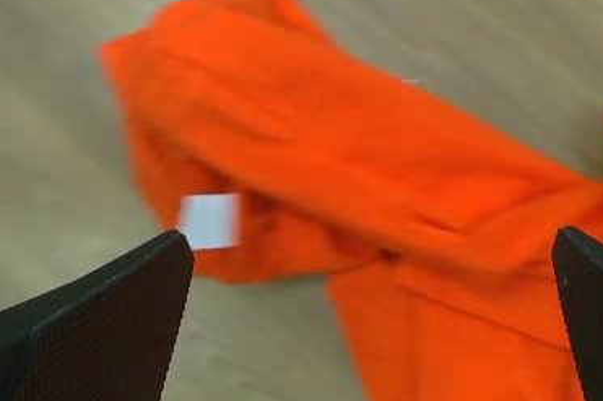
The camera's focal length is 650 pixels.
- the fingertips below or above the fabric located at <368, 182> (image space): below
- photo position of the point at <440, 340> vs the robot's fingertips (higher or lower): lower
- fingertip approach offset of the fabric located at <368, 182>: 0.114 m
